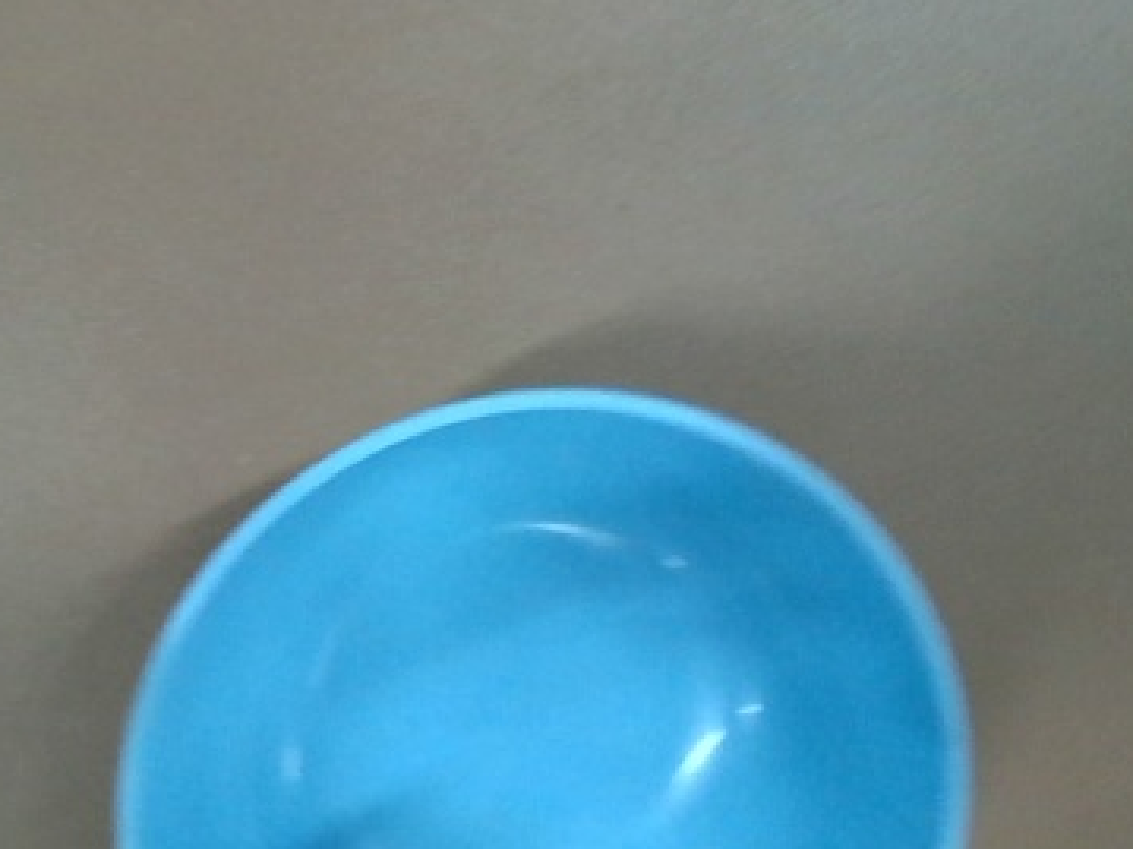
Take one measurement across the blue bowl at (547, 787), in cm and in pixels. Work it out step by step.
Real size ≈ 13.4 cm
Edges: (118, 784), (970, 784)
Size in the image = 970 - 118 = 852 px
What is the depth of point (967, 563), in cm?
24.8
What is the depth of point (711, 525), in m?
0.21
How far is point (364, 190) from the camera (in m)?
0.23
